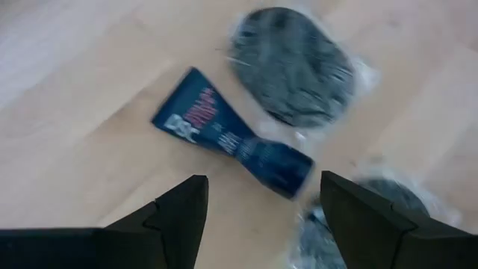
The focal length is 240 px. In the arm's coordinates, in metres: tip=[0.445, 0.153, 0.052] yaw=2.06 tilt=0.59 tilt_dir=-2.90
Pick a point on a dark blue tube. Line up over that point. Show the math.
Dark blue tube: pixel (232, 138)
Where the gripper would land: (254, 181)
Offset right in the image ≈ -0.011 m
Offset up in the image ≈ 0.023 m
Image right, in the arm's axes = (cos(yaw), sin(yaw)) = (cos(2.06), sin(2.06)) = (-0.470, 0.883)
Image up, in the arm's axes = (-sin(yaw), cos(yaw)) = (-0.883, -0.470)
Move = offset right * image right + offset up * image up = -0.011 * (-0.470, 0.883) + 0.023 * (-0.883, -0.470) = (-0.015, -0.021) m
New position = tip + move = (0.445, 0.153) + (-0.015, -0.021) = (0.430, 0.132) m
Length of the move = sqrt((-0.015)^2 + (-0.021)^2) = 0.026 m
Lined up already (within 0.02 m)? 0.026 >= 0.02, so no
